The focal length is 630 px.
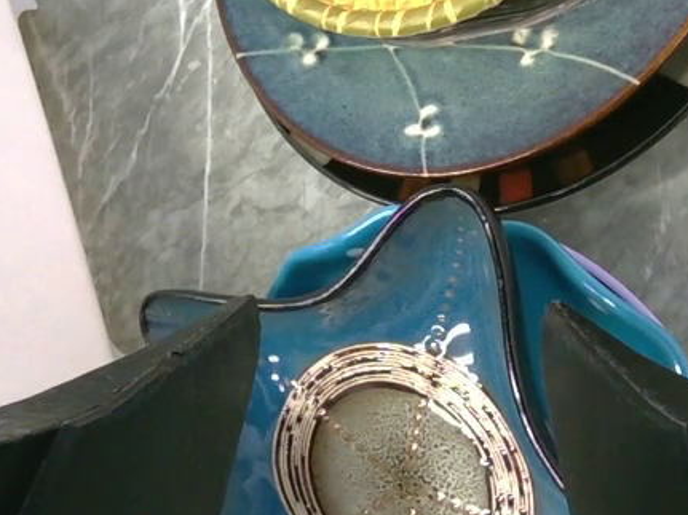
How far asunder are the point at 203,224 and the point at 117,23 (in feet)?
0.451

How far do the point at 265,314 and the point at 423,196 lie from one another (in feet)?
0.251

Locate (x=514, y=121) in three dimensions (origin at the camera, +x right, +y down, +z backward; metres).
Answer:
(0.058, -0.046, -0.206)

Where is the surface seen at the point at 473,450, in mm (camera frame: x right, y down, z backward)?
(45, 66, -214)

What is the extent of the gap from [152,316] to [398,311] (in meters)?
0.096

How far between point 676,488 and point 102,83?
390mm

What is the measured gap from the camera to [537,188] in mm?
210

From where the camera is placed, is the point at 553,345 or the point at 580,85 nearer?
the point at 553,345

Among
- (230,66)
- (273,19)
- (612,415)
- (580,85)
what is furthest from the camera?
(230,66)

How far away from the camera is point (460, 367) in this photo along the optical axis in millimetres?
212

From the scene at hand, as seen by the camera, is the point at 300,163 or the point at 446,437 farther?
the point at 300,163

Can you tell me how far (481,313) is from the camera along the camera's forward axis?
0.202 meters

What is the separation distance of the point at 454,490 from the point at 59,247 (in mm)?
244

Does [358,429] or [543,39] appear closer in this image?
[543,39]

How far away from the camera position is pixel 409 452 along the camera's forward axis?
0.749 ft

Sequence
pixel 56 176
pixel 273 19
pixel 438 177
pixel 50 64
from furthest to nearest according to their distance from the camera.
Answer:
1. pixel 50 64
2. pixel 56 176
3. pixel 273 19
4. pixel 438 177

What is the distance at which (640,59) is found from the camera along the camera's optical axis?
179 millimetres

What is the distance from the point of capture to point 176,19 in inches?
13.90

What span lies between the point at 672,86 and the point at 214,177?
23.2cm

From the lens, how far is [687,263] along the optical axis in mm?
214

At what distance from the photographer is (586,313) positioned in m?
0.180

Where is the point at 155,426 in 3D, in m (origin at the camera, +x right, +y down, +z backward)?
(-0.028, 0.026, -0.100)

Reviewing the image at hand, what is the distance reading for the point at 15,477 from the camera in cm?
6.8
